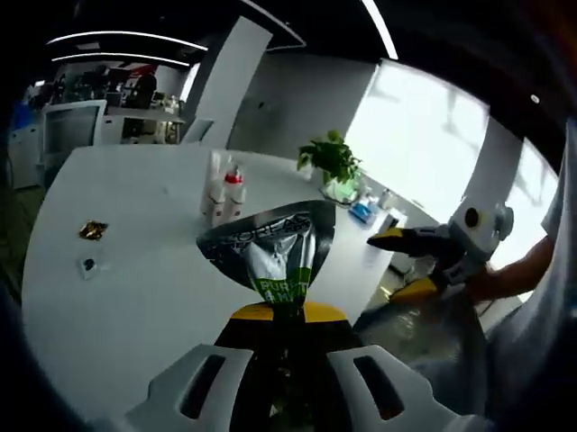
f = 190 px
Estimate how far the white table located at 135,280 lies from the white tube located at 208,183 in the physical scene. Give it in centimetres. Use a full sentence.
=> The direct distance between the white tube located at 208,183 and the white table located at 135,280 works out to 25.3 centimetres.
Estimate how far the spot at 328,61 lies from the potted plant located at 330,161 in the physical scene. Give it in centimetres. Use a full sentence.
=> The direct distance between the potted plant located at 330,161 and the spot at 328,61 works out to 249.9 centimetres.
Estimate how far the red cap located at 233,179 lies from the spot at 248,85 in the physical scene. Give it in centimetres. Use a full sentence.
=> The direct distance between the spot at 248,85 and the red cap located at 233,179 works out to 293.5 centimetres.
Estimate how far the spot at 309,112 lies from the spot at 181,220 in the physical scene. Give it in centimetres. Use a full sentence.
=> The direct distance between the spot at 181,220 and the spot at 309,112 works out to 279.2 centimetres.
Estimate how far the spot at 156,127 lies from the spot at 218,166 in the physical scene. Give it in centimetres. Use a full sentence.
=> The direct distance between the spot at 218,166 and the spot at 156,127 works out to 467.5 centimetres.
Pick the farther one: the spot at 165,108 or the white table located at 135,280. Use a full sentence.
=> In terms of distance to the camera, between the spot at 165,108 and the white table located at 135,280 the larger belongs to the spot at 165,108.
